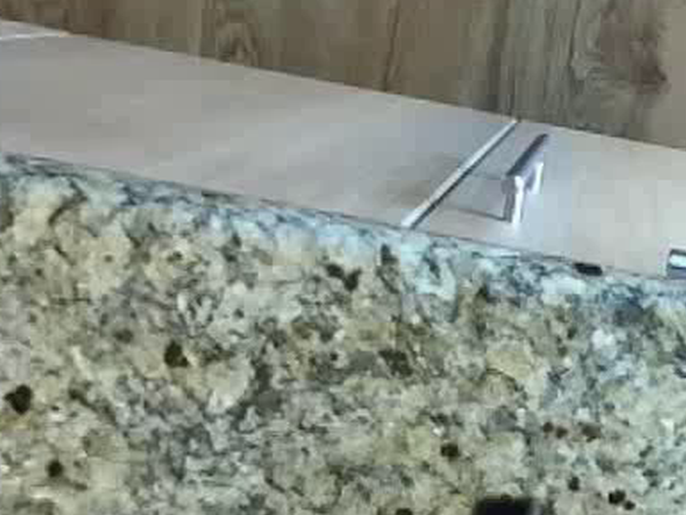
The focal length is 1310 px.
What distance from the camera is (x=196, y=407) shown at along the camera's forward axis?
0.508 m

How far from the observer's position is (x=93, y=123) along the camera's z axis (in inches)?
33.27

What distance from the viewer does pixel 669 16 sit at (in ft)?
4.300

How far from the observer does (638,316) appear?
0.465 m

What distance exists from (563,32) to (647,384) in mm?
917

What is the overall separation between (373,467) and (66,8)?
1045 mm

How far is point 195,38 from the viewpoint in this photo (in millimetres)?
1430

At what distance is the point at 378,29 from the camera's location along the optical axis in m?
1.381

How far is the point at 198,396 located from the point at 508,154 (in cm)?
53.2

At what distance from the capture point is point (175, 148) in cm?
81.0

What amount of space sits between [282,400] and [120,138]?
358 mm

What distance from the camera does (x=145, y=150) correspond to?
31.36 inches

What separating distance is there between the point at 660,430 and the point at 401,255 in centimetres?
11.4

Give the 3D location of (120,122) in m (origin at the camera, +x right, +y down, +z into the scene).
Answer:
(-0.132, -0.081, 0.877)

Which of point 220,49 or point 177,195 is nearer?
point 177,195

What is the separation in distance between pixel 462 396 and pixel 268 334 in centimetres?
7.4

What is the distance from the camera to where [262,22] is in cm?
140.8

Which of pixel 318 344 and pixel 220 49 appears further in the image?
pixel 220 49

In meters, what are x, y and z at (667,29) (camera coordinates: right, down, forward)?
(0.325, -0.233, 1.315)

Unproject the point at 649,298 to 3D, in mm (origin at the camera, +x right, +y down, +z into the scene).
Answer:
(110, 14, 464)
